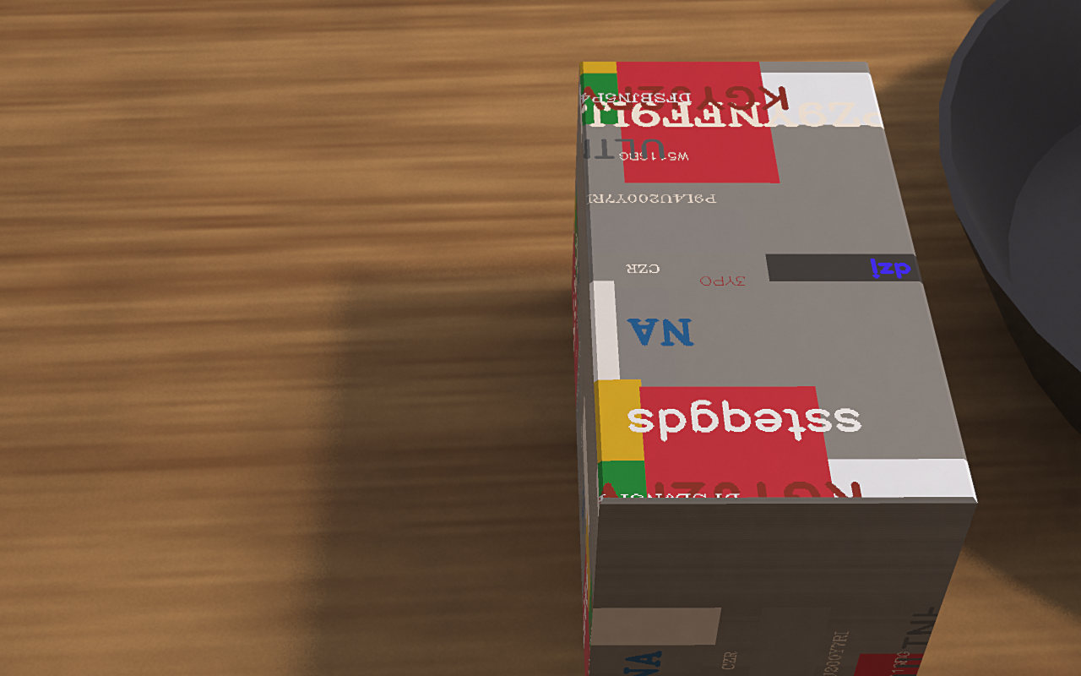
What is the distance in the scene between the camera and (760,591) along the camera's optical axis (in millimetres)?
300

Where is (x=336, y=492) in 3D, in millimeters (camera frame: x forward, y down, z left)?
(376, 37, 49)

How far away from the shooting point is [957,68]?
0.418 meters

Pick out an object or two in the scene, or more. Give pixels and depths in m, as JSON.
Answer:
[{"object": "box", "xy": [754, 379], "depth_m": 0.299}]

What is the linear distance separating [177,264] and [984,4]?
275 millimetres

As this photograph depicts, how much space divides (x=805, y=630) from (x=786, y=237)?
8.1 centimetres

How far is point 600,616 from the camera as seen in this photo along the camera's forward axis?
306mm

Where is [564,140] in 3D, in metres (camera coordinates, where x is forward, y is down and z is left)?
(0.465, -0.059, -0.007)

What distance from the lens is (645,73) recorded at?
36.3 centimetres

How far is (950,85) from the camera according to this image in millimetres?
412

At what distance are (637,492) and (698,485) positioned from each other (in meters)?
0.011

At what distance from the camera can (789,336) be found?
0.307 m

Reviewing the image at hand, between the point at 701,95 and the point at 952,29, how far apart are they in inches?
7.15

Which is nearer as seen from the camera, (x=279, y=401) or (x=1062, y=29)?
(x=279, y=401)

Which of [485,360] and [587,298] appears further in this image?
[485,360]

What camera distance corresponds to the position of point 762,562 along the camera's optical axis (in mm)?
293

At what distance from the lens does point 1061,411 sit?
1.286 feet

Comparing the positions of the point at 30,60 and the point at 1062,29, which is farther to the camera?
the point at 30,60
